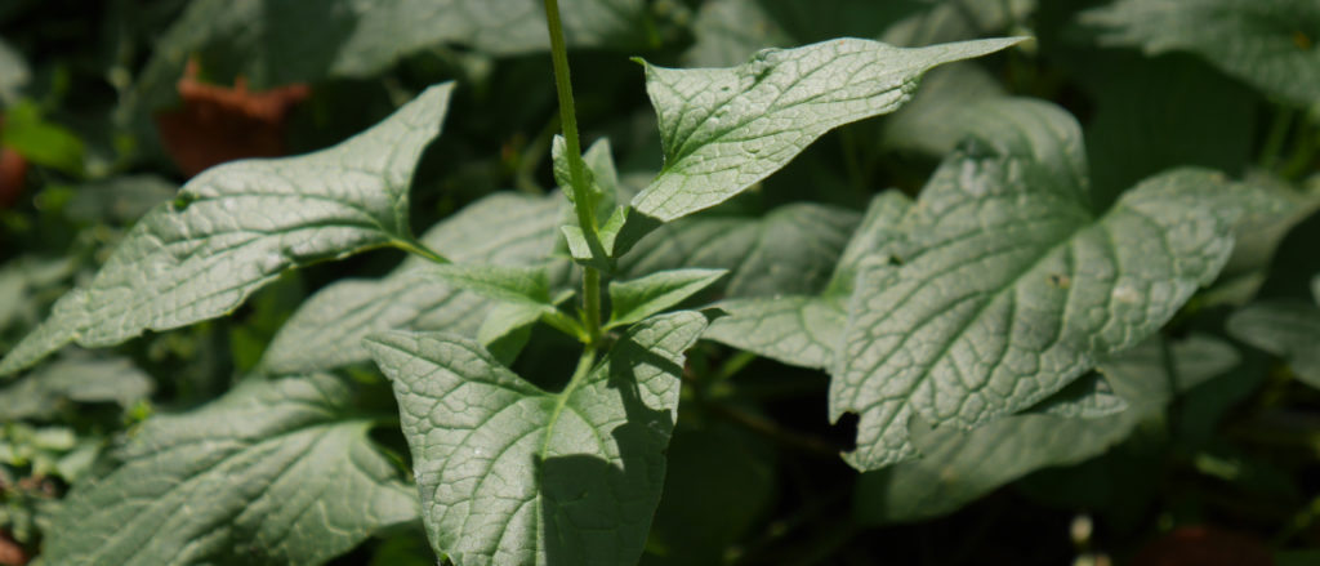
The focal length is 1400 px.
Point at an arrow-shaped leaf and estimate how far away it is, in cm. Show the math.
Pixel: (772, 112)
Opposite edges: (633, 200), (1021, 39)
Span in the image = √((1021 - 633)² + (200 - 39)²) = 420 px
Actual span ≈ 6.7 cm
Depth = focal length · actual span / span in the image = 1400 · 6.7 / 420 = 22.3 cm
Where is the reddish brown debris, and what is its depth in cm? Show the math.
Pixel: (226, 121)
Opposite edges: (160, 134), (311, 94)
Span in the image = √((311 - 160)² + (134 - 94)²) = 156 px
Actual span ≈ 4.3 cm
Depth = focal length · actual span / span in the image = 1400 · 4.3 / 156 = 38.6 cm
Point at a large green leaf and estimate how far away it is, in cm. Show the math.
Pixel: (1021, 283)
Opposite edges: (830, 397), (1207, 172)
Span in the image = √((1207 - 830)² + (397 - 172)²) = 439 px
Actual span ≈ 8.3 cm
Depth = focal length · actual span / span in the image = 1400 · 8.3 / 439 = 26.5 cm
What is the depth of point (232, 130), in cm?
38.7
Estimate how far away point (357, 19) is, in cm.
35.8
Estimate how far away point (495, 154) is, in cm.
41.4
